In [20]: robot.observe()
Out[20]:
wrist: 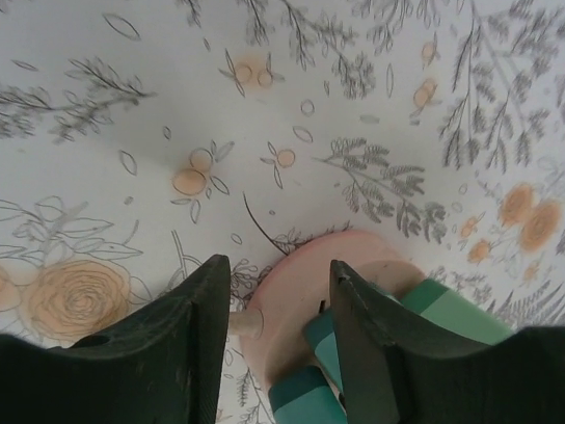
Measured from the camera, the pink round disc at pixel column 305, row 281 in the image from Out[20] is 18 centimetres away.
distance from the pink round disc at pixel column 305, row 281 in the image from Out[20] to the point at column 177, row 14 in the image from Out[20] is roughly 12 centimetres
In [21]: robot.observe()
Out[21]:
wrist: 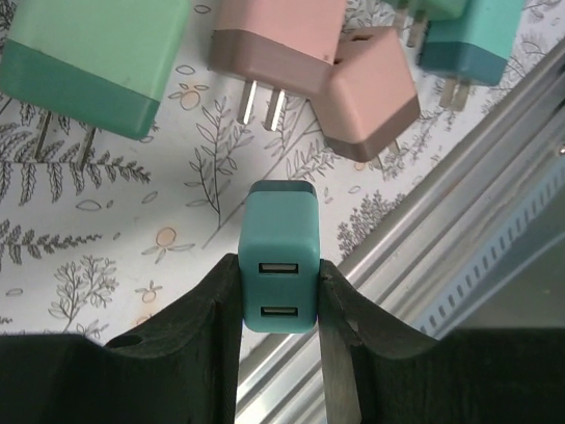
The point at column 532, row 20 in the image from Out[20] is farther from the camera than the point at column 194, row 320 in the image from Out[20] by 12 centimetres.
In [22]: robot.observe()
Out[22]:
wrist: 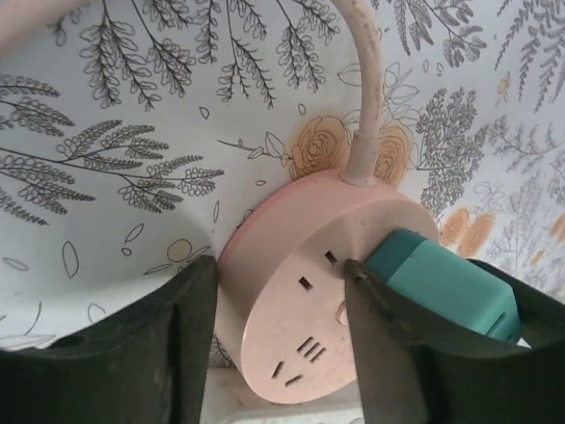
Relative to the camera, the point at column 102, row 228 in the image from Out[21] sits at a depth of 15 centimetres.
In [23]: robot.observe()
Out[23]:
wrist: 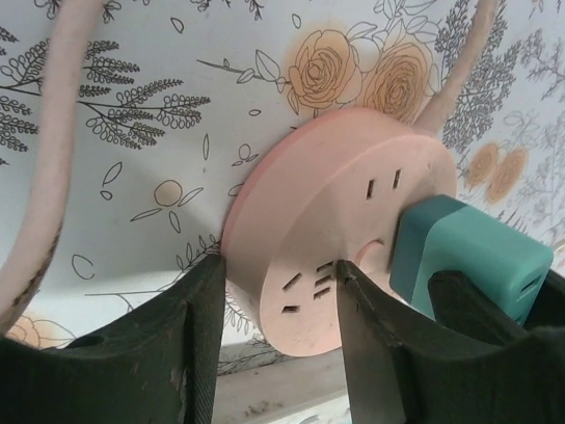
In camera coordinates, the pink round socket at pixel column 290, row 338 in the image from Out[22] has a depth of 15 centimetres.
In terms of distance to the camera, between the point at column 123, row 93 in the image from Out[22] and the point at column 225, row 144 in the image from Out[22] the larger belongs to the point at column 225, row 144 in the image from Out[22].
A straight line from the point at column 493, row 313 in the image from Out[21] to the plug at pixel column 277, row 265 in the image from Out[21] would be 33 centimetres long.
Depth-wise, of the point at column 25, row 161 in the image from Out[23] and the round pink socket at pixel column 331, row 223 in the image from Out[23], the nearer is the point at column 25, row 161 in the image from Out[23].
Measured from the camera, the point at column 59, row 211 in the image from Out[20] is 14 centimetres away.
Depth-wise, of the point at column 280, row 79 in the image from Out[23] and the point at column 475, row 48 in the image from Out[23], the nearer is the point at column 280, row 79 in the image from Out[23].
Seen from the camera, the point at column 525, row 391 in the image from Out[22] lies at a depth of 4 centimetres.
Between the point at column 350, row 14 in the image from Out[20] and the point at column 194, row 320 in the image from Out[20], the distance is 13 centimetres.
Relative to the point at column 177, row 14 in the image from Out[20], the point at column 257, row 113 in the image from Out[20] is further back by 3 centimetres.
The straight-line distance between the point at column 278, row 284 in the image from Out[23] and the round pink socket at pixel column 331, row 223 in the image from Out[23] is 3 centimetres.
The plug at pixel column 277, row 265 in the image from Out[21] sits 13 centimetres from the camera.
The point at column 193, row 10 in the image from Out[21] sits 14 centimetres from the camera.
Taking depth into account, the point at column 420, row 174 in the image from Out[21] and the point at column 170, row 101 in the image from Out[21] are 16 centimetres apart.
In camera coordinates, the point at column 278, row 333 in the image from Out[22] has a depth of 15 centimetres.
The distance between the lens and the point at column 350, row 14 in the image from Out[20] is 16 centimetres.
